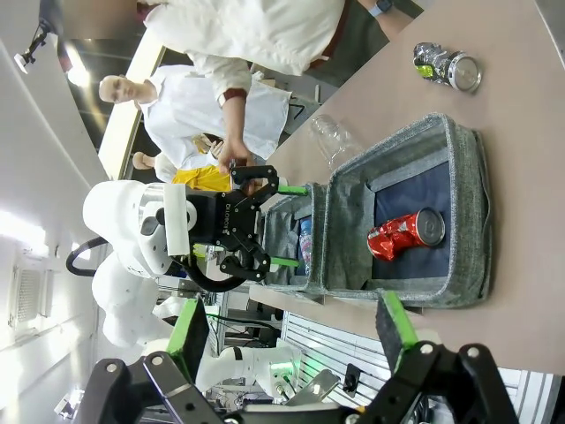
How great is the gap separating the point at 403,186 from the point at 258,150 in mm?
1170

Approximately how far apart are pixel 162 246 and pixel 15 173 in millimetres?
2649

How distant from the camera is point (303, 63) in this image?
801mm

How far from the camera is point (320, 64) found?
839 mm

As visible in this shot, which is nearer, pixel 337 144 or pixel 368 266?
pixel 368 266

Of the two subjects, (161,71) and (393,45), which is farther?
(161,71)

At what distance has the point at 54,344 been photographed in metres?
2.82

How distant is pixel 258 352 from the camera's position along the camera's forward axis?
1.06m

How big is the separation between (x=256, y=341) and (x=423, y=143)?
2234 millimetres

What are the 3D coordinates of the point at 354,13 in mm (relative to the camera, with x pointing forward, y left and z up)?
(697, -185, 529)

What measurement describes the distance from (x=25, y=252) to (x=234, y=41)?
9.133 ft

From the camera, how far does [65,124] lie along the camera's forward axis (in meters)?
2.85

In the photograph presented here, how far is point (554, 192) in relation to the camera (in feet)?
0.82

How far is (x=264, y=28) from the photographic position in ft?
2.31

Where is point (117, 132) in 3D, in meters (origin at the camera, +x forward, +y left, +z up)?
(4.385, 2.558, 1.335)

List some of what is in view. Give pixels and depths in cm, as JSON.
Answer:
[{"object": "basket", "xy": [468, 222], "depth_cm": 30.6}]

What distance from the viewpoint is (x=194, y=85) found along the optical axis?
137.9 cm

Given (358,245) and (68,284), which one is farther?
(68,284)
